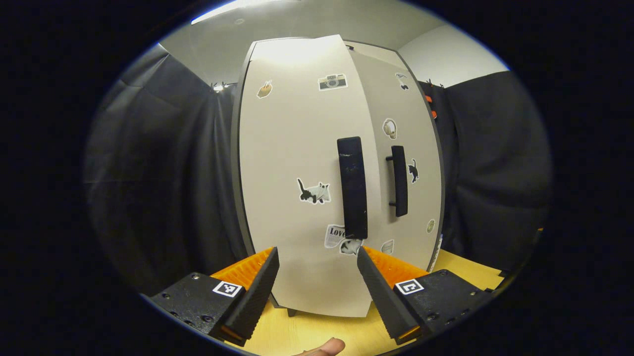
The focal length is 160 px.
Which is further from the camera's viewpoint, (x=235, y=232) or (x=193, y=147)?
(x=235, y=232)

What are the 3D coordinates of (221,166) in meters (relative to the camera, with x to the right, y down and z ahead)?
(-0.565, -0.099, 0.820)

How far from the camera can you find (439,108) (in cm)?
80.7

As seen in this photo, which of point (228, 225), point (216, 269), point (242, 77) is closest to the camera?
point (242, 77)

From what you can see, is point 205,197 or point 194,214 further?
point 205,197

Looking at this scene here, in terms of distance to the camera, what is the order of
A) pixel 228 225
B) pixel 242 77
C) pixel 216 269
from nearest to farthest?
pixel 242 77 < pixel 216 269 < pixel 228 225

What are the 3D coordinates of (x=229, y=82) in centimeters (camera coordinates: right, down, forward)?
(-65.2, -83.3, 82.4)

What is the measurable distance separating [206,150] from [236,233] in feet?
1.920

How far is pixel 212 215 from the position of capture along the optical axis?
718 millimetres

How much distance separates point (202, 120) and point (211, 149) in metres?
0.222

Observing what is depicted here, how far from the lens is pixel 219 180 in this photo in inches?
31.68

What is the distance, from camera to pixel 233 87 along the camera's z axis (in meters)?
0.839

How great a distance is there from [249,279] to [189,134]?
87.4 cm

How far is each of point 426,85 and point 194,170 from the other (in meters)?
1.736

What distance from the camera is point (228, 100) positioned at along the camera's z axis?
2.759 feet

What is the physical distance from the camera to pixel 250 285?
0.253 feet

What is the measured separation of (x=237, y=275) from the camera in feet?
0.284

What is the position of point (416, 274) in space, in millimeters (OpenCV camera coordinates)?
(75, 80, 80)

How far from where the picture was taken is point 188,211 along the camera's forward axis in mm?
563

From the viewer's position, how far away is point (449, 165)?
83.8 centimetres

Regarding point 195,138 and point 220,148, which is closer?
point 195,138

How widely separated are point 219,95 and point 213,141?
435mm

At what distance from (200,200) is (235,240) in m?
0.339
